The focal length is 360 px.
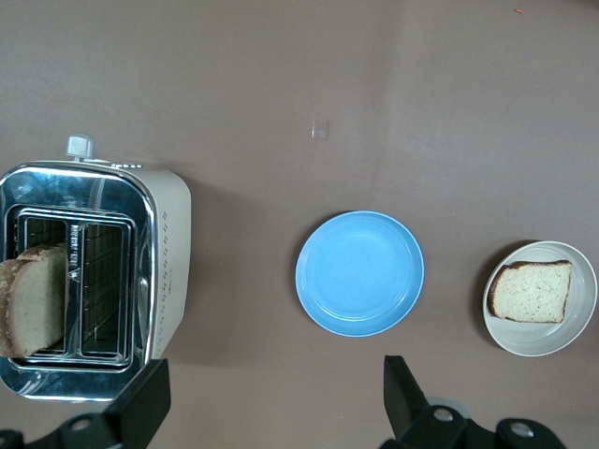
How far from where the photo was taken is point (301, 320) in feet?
1.89

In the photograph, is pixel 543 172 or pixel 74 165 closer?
pixel 74 165

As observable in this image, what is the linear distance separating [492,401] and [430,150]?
0.46m

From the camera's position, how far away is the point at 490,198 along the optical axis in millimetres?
574

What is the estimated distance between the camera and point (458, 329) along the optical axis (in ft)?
1.99

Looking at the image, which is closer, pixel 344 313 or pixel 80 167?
pixel 80 167

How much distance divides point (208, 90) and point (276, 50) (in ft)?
0.36

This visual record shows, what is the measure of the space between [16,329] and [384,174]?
47.5 cm

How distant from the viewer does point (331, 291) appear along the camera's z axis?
0.56 metres

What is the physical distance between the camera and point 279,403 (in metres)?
0.59

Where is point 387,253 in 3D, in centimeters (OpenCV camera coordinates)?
(13.2, 3.9, 56.2)

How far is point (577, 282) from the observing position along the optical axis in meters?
0.60

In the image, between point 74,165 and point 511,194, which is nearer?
point 74,165

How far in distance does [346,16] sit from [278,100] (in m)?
0.15

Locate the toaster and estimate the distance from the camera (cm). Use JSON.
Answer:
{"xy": [168, 242], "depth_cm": 40.0}

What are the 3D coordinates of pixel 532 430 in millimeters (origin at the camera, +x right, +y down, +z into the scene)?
(59, 52, 93)

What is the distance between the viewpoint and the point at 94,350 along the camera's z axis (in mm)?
374

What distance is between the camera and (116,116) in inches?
19.66
